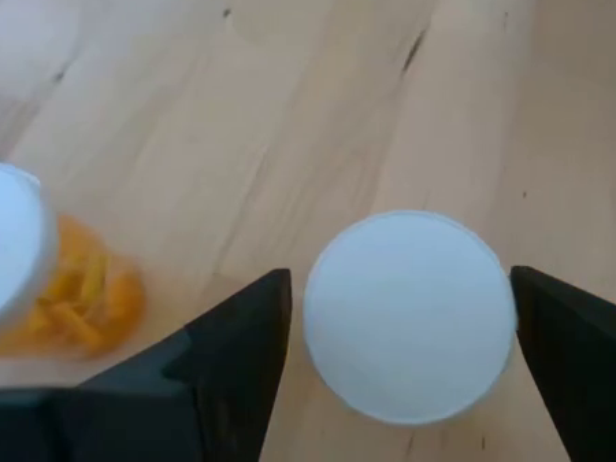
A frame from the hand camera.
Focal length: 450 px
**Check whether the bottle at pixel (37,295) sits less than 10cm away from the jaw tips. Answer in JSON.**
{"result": true}

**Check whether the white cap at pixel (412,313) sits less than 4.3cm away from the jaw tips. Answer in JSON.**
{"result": true}

